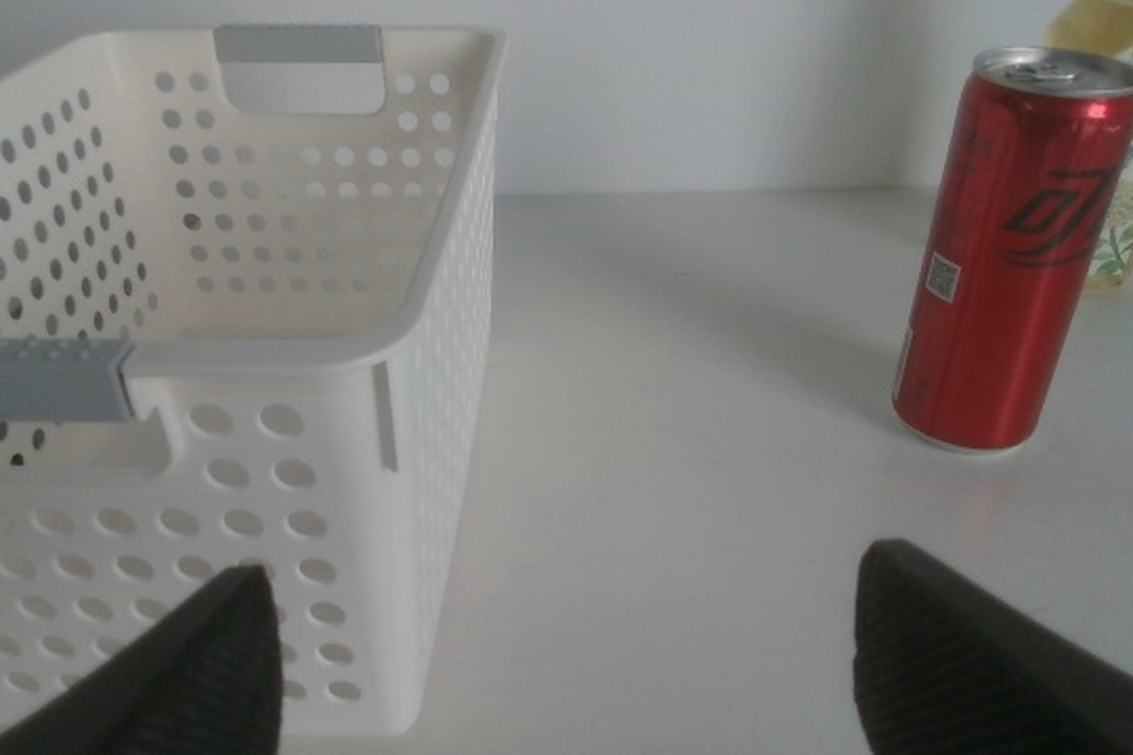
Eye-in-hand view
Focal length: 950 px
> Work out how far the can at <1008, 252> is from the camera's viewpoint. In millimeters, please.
329 mm
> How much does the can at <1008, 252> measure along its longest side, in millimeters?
149 mm
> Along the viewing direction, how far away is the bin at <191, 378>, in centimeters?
18.5 cm
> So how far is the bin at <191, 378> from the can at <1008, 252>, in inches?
10.7 in
